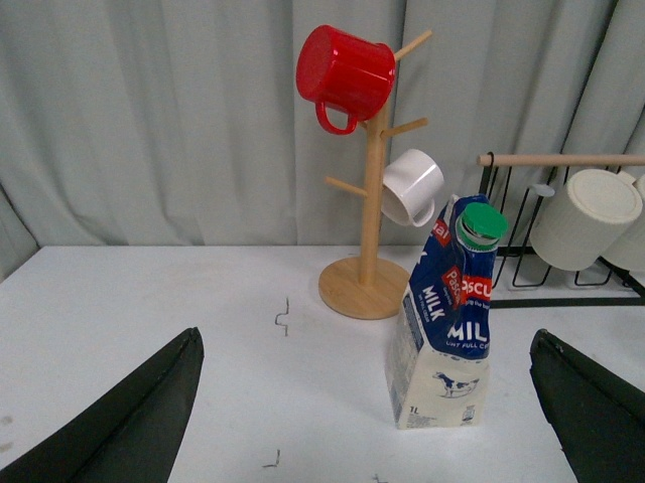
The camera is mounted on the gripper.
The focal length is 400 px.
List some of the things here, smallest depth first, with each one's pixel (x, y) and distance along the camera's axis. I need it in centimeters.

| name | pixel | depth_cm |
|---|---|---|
| blue and white milk carton | [437, 364] | 30.6 |
| red mug | [337, 68] | 34.6 |
| white mug | [595, 207] | 41.6 |
| white mug | [411, 182] | 46.5 |
| wooden mug tree | [367, 286] | 52.8 |
| black wire dish rack | [518, 186] | 55.0 |

